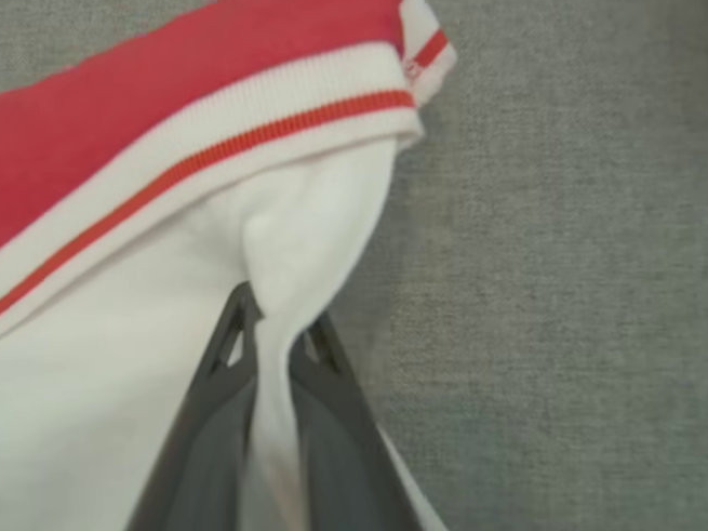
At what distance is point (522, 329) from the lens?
0.442 feet

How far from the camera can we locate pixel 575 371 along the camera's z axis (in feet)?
0.439

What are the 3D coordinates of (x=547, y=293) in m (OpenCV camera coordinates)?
(0.045, 0.007, 0.136)

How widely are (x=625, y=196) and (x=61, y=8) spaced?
166mm

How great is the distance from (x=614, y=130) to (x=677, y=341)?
0.172 ft

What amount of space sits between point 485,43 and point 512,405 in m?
0.092

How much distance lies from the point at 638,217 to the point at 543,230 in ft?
0.073

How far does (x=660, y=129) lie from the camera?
145 millimetres

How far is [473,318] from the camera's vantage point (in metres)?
0.134

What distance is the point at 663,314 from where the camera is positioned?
13.7 centimetres

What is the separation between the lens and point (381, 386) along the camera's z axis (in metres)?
0.131

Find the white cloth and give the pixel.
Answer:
[274,266]

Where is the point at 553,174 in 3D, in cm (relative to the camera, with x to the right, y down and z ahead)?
(4.8, -2.2, 14.2)

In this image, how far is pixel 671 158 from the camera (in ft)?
0.472

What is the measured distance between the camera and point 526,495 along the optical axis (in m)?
0.129
